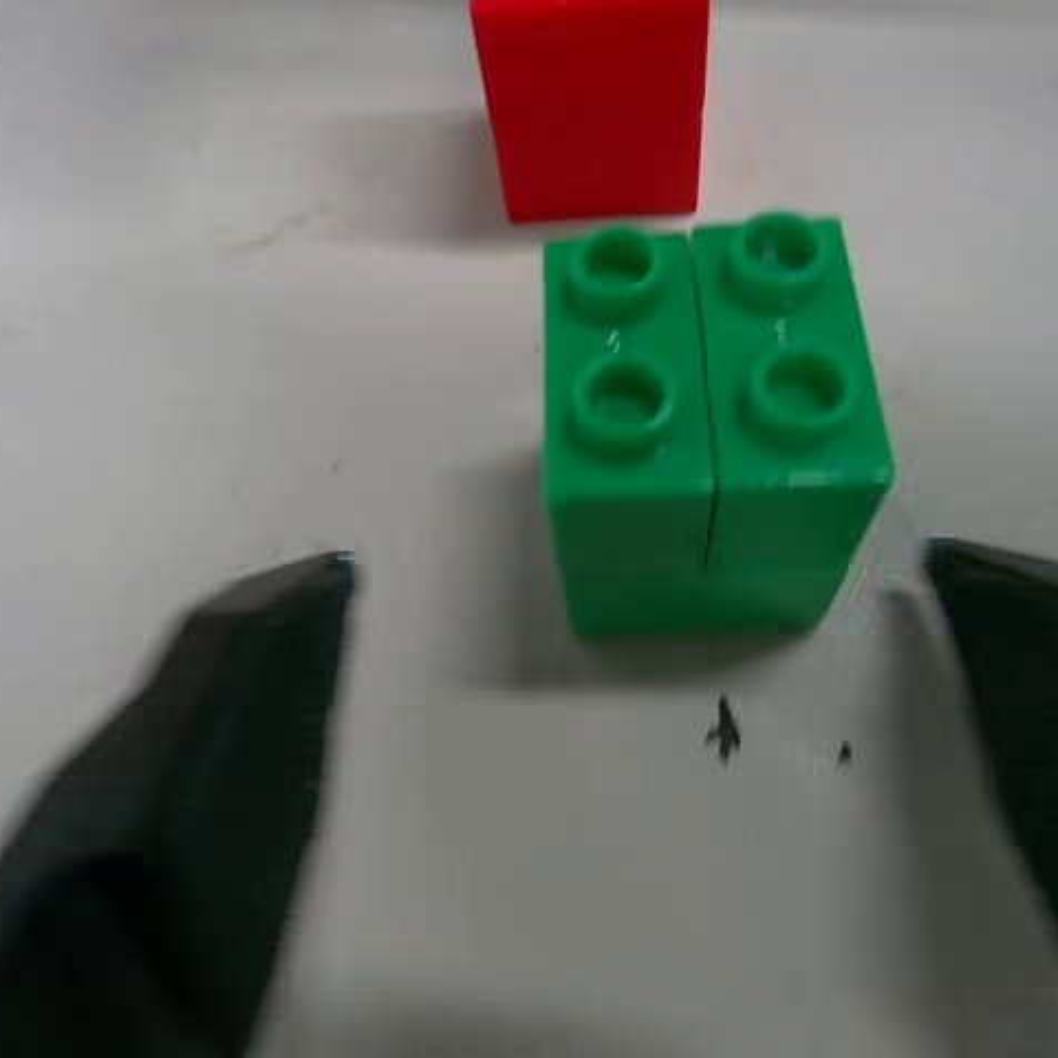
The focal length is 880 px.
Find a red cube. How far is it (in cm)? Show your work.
Location: (589, 100)
Edge pixels: (488, 112), (704, 112)
Apparent size = 704 - 488 = 216 px
Physical size: about 3.1 cm
Distance from the camera = focal length * physical size / apparent size = 880 * 3.1 / 216 = 12.6 cm
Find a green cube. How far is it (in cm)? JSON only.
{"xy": [710, 417], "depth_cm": 8.6}
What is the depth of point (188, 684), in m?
0.07
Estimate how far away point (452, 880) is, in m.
0.10
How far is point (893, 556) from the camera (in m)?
0.11
